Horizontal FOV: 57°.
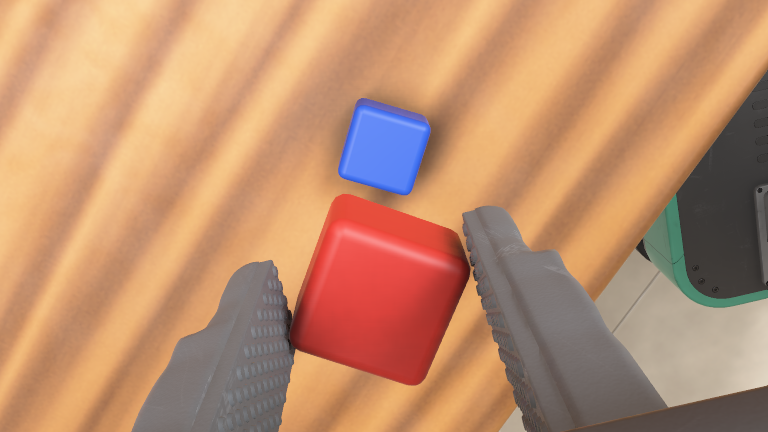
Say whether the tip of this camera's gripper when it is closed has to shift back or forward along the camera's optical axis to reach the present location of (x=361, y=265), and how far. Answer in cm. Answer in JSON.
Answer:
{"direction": "back", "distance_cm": 2.1}

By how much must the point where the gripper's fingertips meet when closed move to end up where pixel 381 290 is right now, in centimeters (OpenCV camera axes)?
(0.1, 0.1, -1.9)

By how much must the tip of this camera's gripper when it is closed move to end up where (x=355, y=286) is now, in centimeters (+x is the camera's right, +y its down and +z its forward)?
(-0.5, 0.1, -1.9)

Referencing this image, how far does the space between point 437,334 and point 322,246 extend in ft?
0.114

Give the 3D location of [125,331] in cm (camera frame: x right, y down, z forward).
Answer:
(-13.8, 6.2, 37.8)

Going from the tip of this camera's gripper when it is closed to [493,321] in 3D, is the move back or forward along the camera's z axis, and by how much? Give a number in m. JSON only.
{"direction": "back", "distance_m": 0.042}

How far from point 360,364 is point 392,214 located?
0.125 ft

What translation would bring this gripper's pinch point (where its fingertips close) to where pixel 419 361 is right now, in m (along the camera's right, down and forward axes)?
(0.010, 0.019, -0.013)

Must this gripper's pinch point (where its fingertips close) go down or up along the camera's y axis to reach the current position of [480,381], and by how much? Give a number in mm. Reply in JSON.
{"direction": "down", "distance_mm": 75}

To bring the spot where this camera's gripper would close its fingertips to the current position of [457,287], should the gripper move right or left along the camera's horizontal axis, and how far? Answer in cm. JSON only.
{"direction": "right", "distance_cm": 1.9}

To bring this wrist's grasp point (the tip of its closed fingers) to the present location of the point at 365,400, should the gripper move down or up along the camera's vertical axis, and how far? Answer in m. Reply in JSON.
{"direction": "down", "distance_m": 0.086}

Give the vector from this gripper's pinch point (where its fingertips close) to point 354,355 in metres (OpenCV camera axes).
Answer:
(-0.005, 0.018, -0.014)

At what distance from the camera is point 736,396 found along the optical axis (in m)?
0.071

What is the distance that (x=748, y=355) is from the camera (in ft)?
4.025

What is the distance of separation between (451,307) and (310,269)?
3.5cm

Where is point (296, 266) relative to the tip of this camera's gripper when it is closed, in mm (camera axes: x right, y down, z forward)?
(-44, 10, 184)

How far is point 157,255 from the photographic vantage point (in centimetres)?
36.5

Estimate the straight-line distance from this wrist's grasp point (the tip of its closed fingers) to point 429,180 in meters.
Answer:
0.176

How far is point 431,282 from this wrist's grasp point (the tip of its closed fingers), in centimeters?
2.3

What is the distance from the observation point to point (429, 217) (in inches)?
14.24
